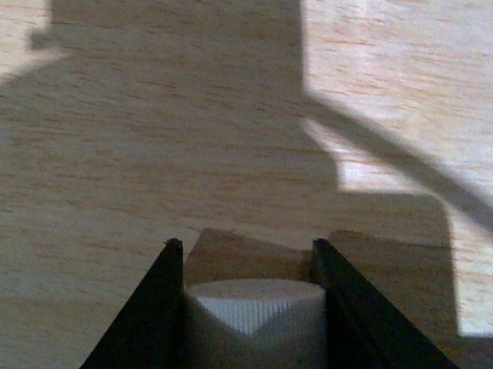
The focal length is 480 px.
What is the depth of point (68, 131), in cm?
11.5
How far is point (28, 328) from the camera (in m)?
0.112
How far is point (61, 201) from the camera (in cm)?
11.4
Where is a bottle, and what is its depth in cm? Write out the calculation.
Pixel: (256, 341)
Endpoints: (184, 357), (326, 357)
Span in pixels = 326 - 184 = 142 px
True span: about 2.5 cm
Depth = focal length * true span / span in pixels = 480 * 2.5 / 142 = 8.5 cm
